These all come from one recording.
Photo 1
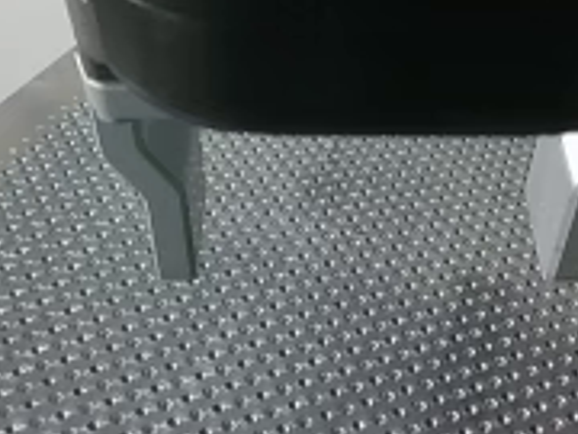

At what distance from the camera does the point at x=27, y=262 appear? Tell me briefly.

Close to 67 centimeters.

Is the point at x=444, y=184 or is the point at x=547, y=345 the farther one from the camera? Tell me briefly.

The point at x=444, y=184 sits farther back.

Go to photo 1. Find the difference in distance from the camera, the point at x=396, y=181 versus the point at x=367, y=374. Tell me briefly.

It's 18 centimeters deeper.

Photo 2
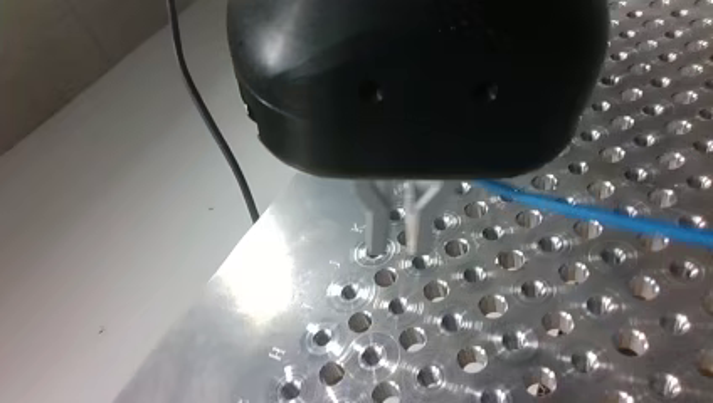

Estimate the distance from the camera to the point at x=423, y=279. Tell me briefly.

Estimated at 18 centimeters.

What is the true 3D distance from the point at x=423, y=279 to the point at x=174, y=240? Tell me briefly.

It comes to 125 centimeters.

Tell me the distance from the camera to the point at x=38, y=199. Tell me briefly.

Looks like 163 centimeters.

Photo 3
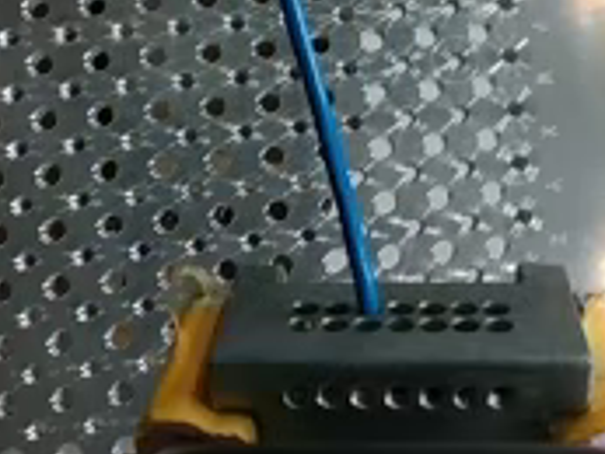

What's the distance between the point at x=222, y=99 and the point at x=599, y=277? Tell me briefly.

About 15 centimeters.

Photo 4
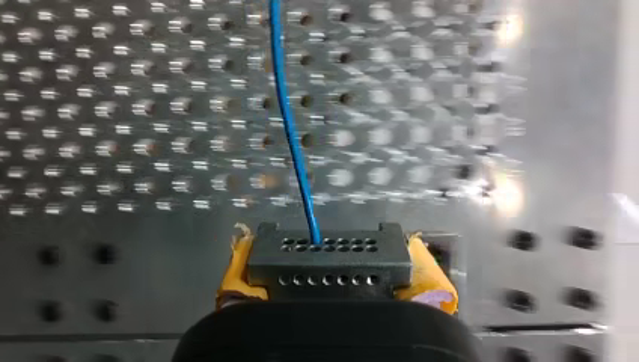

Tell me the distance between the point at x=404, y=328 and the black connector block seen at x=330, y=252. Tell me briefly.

They're about 4 centimeters apart.

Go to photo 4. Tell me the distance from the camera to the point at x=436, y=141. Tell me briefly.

About 22 centimeters.

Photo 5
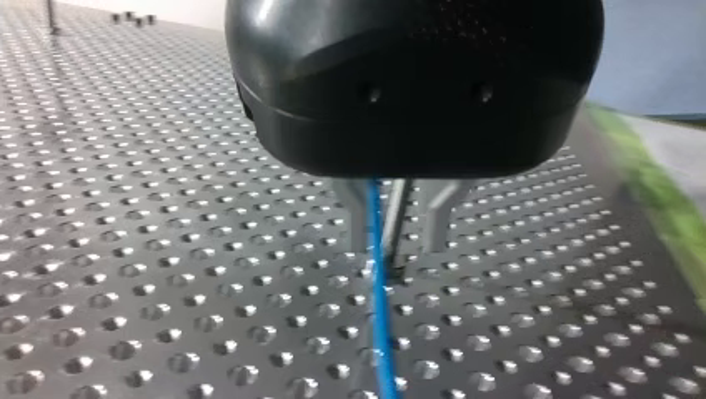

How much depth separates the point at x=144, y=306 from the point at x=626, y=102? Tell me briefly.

The point at x=626, y=102 is 47 centimeters farther back.

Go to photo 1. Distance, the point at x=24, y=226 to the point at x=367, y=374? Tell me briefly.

Looks like 27 centimeters.

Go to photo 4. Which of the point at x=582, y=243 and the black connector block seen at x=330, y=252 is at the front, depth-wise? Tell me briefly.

It's the black connector block seen at x=330, y=252.

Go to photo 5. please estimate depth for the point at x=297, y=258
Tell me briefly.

I'd estimate 23 centimeters.

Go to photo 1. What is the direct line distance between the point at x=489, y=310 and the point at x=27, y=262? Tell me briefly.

Just about 32 centimeters.

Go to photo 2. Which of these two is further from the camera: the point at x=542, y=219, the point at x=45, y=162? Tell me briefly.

The farther one is the point at x=45, y=162.

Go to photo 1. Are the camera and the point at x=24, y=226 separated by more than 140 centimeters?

no

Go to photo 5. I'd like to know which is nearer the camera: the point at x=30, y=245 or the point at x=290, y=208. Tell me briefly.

The point at x=30, y=245.

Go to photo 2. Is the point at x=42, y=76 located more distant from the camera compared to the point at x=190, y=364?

yes

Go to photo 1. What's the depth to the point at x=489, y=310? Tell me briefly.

67 centimeters, roughly.

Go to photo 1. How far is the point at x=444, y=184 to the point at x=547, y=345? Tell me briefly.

About 19 centimeters, straight-line.

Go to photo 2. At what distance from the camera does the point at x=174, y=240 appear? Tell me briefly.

That's 132 centimeters.

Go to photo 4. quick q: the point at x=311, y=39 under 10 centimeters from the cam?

no

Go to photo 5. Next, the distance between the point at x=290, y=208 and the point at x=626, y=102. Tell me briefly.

Roughly 56 centimeters in a straight line.

